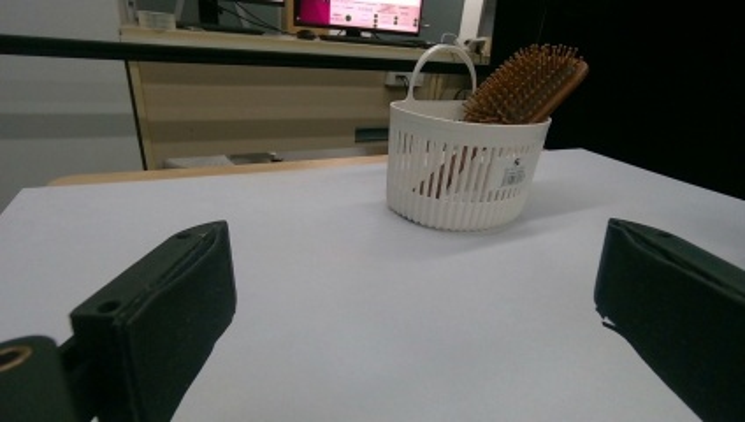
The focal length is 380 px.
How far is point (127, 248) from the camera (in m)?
0.284
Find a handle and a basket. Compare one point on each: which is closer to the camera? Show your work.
Handle: at (438, 48), depth ≈ 38.2 cm
Basket: at (461, 162), depth ≈ 32.0 cm
Comparison: 32.0 < 38.2
Answer: basket
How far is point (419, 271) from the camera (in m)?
0.288
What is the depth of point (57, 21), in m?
1.045
